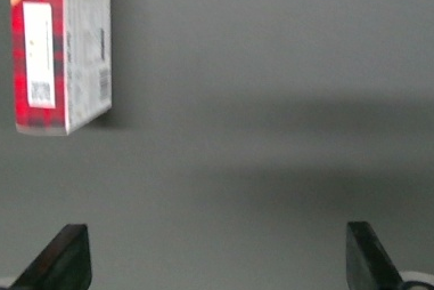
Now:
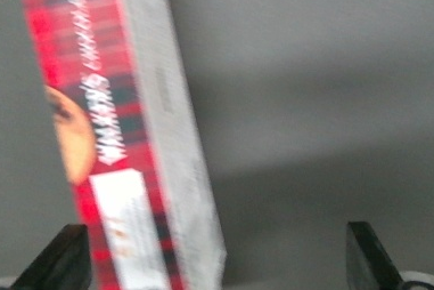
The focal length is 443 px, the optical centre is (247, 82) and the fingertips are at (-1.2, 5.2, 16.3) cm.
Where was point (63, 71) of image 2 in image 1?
out of view
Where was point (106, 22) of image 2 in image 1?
out of view
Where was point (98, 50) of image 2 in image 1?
out of view
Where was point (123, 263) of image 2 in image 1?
[31, 62]
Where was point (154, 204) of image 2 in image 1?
[57, 30]
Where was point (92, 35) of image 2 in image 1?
out of view
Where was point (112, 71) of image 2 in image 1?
out of view
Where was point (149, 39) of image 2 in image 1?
out of view
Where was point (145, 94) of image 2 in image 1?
out of view
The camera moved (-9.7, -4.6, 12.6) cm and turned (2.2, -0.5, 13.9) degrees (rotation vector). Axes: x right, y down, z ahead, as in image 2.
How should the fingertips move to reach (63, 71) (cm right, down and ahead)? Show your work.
Match in image 1: out of view, so can't triangulate
Estimated depth ≈ 18.5 cm
Right of the camera = (x - centre x) · depth / focal length = (63 - 247) · 18.5 / 443 = -7.7 cm
Down from the camera = (y - centre y) · depth / focal length = (71 - 82) · 18.5 / 443 = -0.5 cm
From the fingertips = (right, down, depth) - fingertips = (-7.7, -0.5, 18.5) - (-1.2, 5.2, 16.3) = (-6.5, -5.7, 2.2) cm
Between the fingers? no
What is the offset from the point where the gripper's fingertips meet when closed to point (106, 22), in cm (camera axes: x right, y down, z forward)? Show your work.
Match in image 1: out of view, so can't triangulate
Estimated depth ≈ 18.1 cm
Right of the camera = (x - centre x) · depth / focal length = (106 - 247) · 18.1 / 443 = -5.8 cm
Down from the camera = (y - centre y) · depth / focal length = (22 - 82) · 18.1 / 443 = -2.5 cm
From the fingertips = (right, down, depth) - fingertips = (-5.8, -2.5, 18.1) - (-1.2, 5.2, 16.3) = (-4.6, -7.7, 1.8) cm
Between the fingers? no
